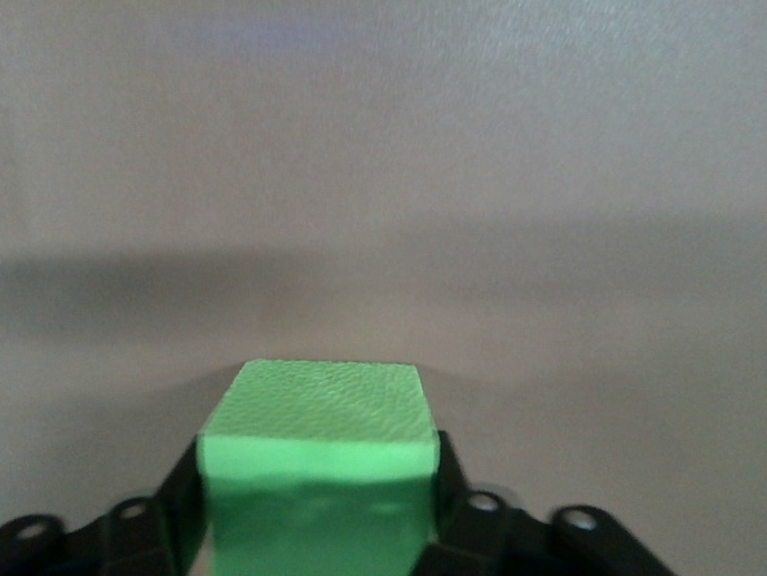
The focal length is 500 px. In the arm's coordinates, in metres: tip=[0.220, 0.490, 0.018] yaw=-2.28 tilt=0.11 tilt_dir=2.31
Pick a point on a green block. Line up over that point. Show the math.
Green block: at (317, 461)
Spot straight below the gripper: (323, 449)
Error right in the picture ≈ 0.002 m
Error up in the picture ≈ 0.019 m, after correcting for the viewing angle (in raw pixels, the point is below the landing spot)
Picture right, in the arm's axes = (cos(yaw), sin(yaw)) = (cos(-2.28), sin(-2.28)) = (-0.651, -0.759)
Picture up, in the arm's axes = (-sin(yaw), cos(yaw)) = (0.759, -0.651)
Move = error right × picture right + error up × picture up = 0.002 × (-0.651, -0.759) + 0.019 × (0.759, -0.651) = (0.013, -0.014) m
New position = tip + move = (0.220, 0.490) + (0.013, -0.014) = (0.233, 0.476) m
Distance to move = √(0.013² + (-0.014)²) = 0.019 m
Already lined up (within 0.02 m)? 0.019 < 0.02, so yes
